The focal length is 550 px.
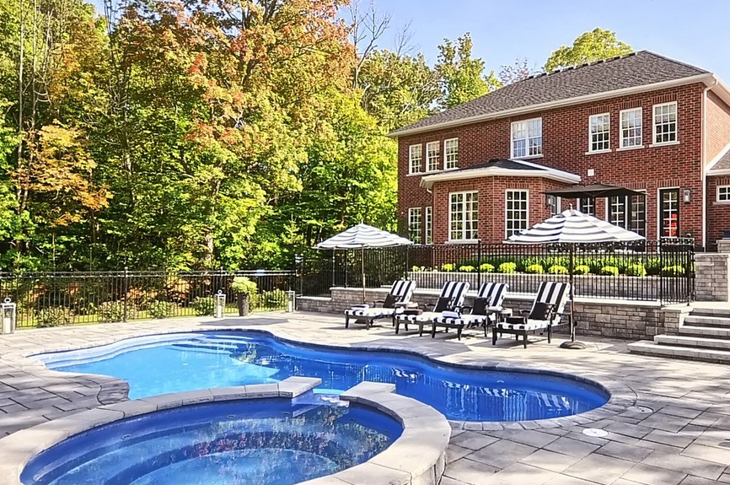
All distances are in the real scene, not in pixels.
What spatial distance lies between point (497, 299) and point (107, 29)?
2031cm

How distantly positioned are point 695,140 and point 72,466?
17.6 m

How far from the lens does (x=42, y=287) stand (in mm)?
18141

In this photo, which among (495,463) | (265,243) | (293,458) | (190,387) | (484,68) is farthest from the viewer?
(484,68)

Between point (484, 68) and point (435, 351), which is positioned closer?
point (435, 351)

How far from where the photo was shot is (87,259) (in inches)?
847

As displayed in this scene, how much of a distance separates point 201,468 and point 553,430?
3.47 metres

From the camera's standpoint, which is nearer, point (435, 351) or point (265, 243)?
point (435, 351)

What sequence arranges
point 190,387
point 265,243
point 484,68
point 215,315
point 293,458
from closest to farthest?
point 293,458, point 190,387, point 215,315, point 265,243, point 484,68

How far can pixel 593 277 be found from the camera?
12630mm

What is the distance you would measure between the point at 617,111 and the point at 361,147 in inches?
426

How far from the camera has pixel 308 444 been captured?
6059mm

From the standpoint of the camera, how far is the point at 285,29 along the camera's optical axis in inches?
774

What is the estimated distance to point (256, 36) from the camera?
19.2 m

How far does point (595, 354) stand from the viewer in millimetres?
9387

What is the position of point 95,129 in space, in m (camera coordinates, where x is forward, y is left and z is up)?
(20.86, 9.01, 3.95)

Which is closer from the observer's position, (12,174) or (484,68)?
(12,174)

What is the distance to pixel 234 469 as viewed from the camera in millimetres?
5533

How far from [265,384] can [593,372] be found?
4.76 meters

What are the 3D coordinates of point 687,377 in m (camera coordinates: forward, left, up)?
(7.46, -4.80, -2.02)

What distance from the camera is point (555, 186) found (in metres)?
19.3

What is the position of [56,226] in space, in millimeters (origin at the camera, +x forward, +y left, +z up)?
(20530, 10026, 578)

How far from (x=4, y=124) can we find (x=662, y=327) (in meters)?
19.7
